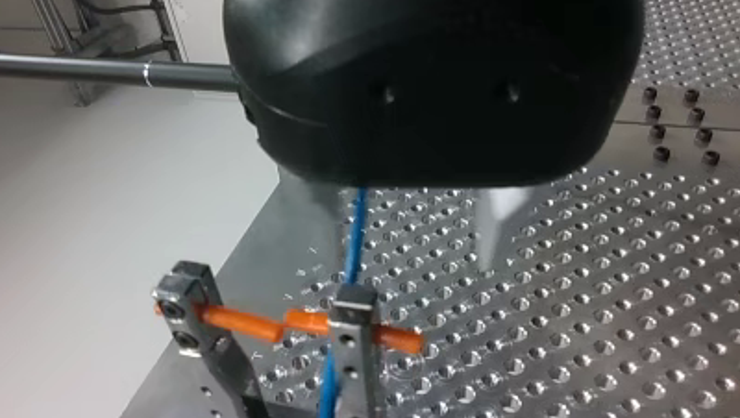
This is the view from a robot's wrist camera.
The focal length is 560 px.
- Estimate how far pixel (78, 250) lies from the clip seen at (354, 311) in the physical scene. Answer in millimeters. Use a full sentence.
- distance from the clip seen at (354, 311) to pixel (78, 250) is roughly 1577 millimeters
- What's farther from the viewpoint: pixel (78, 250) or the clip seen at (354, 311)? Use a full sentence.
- Of pixel (78, 250) and the clip seen at (354, 311), the more distant from the viewpoint is pixel (78, 250).
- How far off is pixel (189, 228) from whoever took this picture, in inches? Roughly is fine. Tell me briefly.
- From the lens, pixel (189, 228) is about 59 inches away.
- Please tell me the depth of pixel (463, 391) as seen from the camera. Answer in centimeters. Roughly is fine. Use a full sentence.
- Relative to the camera, pixel (463, 391) sits at a depth of 26 centimeters.
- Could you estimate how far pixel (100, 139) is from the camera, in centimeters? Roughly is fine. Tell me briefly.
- The camera is separated from pixel (100, 139) by 187 centimeters.
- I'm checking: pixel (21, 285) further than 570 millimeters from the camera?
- Yes
